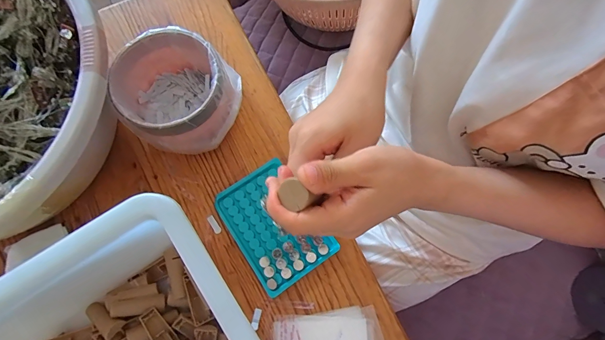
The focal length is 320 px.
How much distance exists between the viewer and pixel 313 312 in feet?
1.153

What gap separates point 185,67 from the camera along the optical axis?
0.400m

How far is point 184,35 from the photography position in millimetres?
348

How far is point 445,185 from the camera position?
0.756ft

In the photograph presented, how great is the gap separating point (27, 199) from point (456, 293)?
1.626 feet

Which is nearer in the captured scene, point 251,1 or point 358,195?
point 358,195

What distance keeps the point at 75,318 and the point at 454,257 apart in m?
0.422

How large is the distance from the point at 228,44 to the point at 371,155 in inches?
12.56

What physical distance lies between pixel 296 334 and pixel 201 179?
0.205 m

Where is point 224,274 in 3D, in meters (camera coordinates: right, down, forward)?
(-0.087, 0.117, 0.359)

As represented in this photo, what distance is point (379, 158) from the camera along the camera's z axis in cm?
21.2

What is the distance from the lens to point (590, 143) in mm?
199

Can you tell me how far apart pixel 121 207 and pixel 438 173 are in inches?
9.65

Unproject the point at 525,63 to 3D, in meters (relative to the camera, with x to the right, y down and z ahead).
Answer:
(0.144, -0.069, 0.208)

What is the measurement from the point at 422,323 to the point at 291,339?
19.7cm

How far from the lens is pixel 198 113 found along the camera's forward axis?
0.323m

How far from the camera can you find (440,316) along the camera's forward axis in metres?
0.440

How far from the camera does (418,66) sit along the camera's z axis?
27.3cm

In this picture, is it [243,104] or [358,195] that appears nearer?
[358,195]

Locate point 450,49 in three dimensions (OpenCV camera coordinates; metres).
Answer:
(0.118, -0.096, 0.256)

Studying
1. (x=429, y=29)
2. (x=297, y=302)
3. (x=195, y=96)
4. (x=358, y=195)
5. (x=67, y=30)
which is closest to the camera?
(x=358, y=195)

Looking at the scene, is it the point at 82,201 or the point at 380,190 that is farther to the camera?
the point at 82,201

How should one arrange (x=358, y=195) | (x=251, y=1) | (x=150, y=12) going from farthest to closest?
1. (x=251, y=1)
2. (x=150, y=12)
3. (x=358, y=195)
